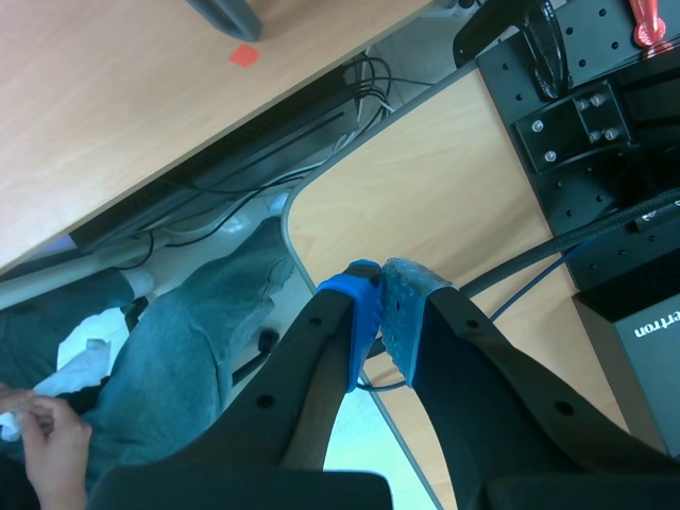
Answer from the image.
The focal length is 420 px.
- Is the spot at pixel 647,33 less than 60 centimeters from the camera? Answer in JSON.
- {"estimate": true}
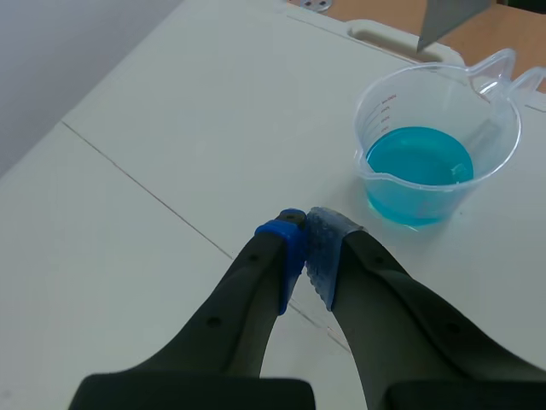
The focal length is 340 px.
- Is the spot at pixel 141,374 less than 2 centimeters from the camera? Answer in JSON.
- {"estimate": false}
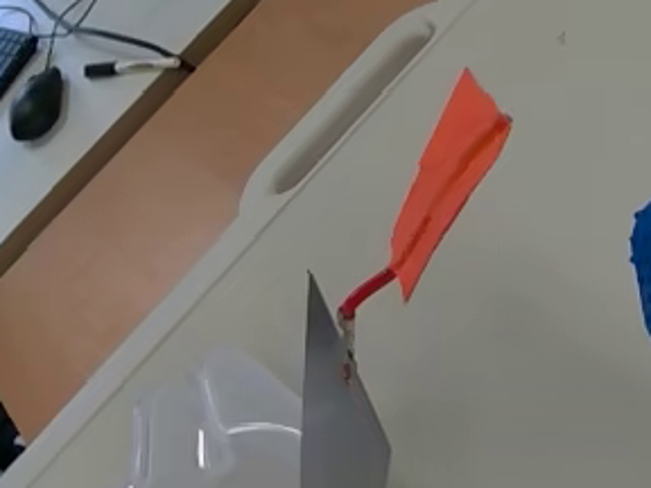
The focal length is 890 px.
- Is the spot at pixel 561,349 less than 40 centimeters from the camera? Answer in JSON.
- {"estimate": true}
